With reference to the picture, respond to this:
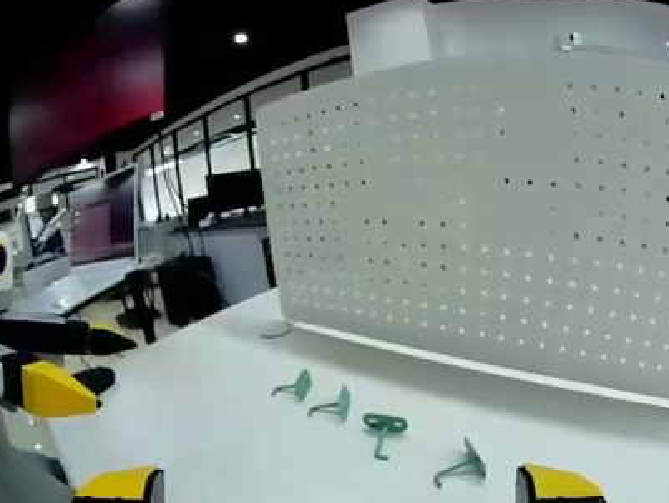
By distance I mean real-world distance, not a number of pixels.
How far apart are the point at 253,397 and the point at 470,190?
347mm

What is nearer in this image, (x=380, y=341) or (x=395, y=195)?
(x=395, y=195)

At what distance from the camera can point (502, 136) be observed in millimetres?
324

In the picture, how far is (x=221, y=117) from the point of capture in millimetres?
4767

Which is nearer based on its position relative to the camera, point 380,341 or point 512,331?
point 512,331

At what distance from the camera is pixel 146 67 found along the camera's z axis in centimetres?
56.8

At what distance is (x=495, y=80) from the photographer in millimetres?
311

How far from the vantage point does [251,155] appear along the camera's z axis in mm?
4698

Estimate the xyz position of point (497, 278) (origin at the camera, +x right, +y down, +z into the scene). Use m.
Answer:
(0.180, 0.025, 0.360)

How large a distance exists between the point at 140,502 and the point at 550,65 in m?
0.427

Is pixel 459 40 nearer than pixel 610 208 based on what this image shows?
No

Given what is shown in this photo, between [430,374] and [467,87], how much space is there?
339 millimetres

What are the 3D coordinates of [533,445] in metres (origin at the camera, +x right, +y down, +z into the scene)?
(0.188, 0.173, 0.250)

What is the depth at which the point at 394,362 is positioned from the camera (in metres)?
0.438

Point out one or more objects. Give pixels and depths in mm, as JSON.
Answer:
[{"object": "white perforated mounting plate", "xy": [515, 214], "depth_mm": 334}]

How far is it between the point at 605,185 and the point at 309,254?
1.336 ft

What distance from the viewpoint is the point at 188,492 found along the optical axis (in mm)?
237

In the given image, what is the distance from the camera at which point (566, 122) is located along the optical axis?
27.6 centimetres
